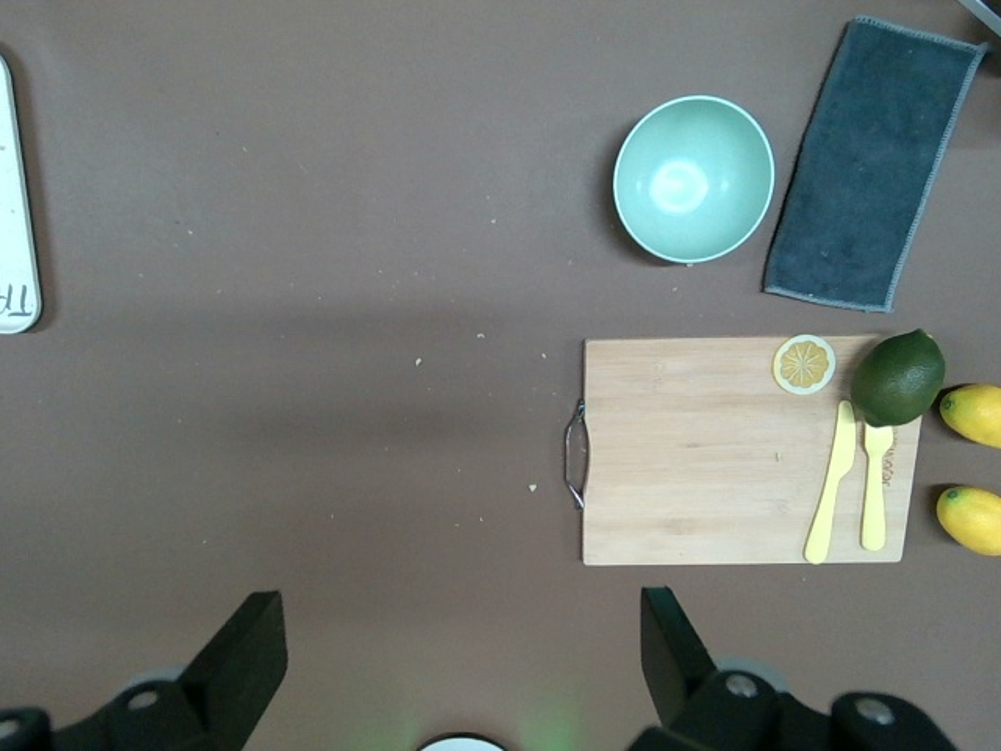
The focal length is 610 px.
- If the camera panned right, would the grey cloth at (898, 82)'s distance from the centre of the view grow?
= no
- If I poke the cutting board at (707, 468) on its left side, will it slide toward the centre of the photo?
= no
